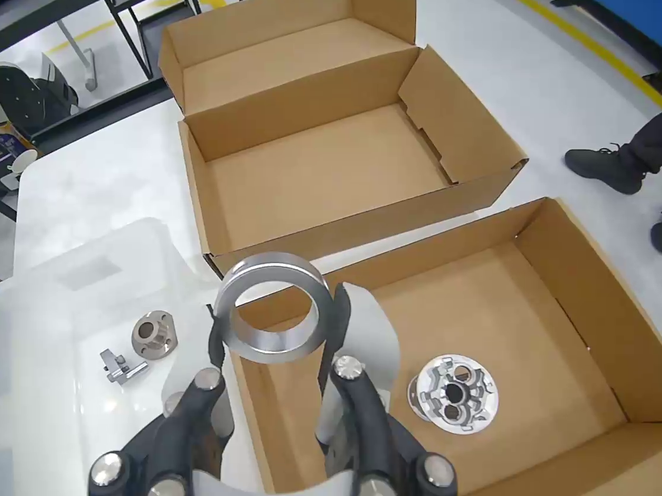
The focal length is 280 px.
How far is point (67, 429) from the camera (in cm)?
29.2
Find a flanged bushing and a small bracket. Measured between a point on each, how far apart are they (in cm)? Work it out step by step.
Flanged bushing: at (153, 335), depth ≈ 30.1 cm
Small bracket: at (118, 368), depth ≈ 29.4 cm
Gap in the image plane ≈ 4.9 cm
Depth gap = 30.1 − 29.4 = 0.7 cm
Distance = √(gap in the image plane² + depth gap²) = √(4.9² + 0.7²) = 4.9 cm
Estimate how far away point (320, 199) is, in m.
0.351
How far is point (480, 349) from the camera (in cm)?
26.5
